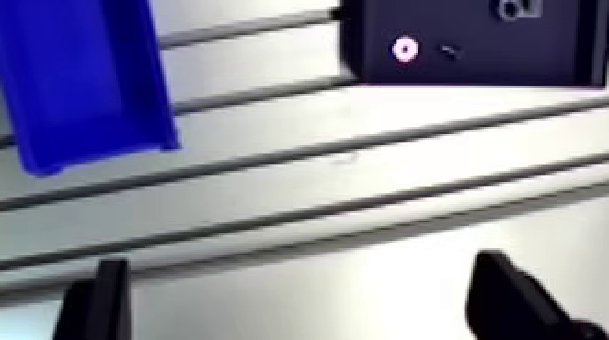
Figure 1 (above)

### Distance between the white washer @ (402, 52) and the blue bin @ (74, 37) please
approx. 0.237 m

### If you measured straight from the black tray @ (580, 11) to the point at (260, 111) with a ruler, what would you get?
approx. 0.272 m

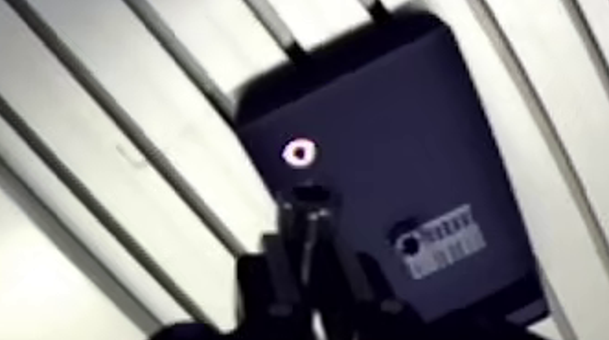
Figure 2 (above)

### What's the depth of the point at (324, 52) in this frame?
approx. 0.379 m

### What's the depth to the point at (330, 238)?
approx. 0.173 m

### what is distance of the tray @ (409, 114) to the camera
approx. 0.396 m

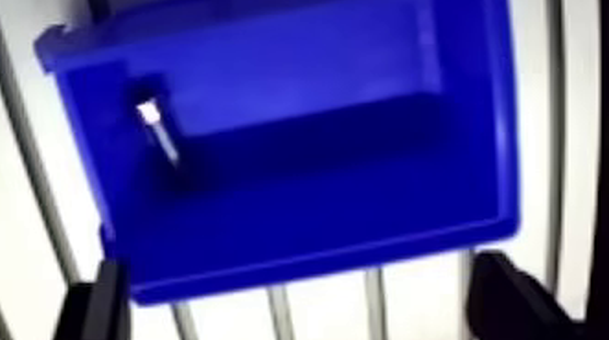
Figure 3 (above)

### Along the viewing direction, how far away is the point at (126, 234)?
approx. 0.288 m

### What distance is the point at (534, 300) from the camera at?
approx. 0.148 m

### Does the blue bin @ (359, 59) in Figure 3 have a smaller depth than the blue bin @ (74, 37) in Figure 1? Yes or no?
yes

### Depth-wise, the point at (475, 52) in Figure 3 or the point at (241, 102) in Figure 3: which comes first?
the point at (475, 52) in Figure 3

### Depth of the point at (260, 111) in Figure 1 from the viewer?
approx. 0.518 m

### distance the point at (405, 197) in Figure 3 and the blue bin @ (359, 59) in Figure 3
approx. 0.063 m

